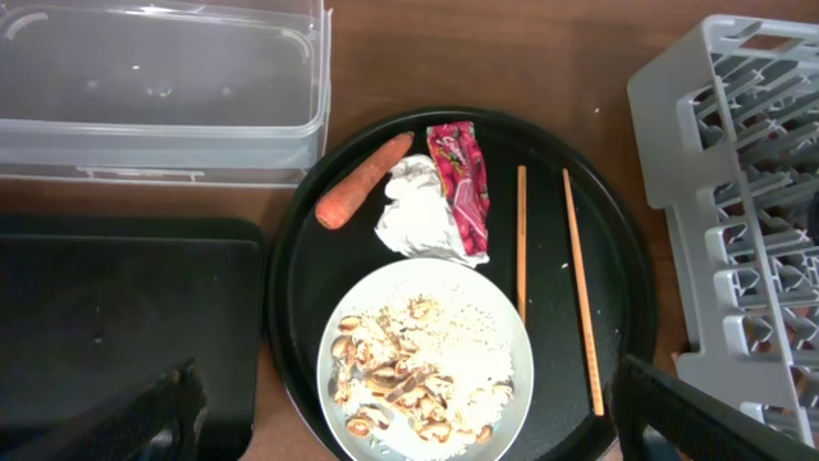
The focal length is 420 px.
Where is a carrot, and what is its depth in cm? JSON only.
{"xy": [361, 181], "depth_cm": 38.3}
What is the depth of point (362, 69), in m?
0.446
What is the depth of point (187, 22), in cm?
42.7
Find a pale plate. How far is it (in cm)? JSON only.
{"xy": [429, 359], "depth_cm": 35.8}
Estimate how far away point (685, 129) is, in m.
0.416
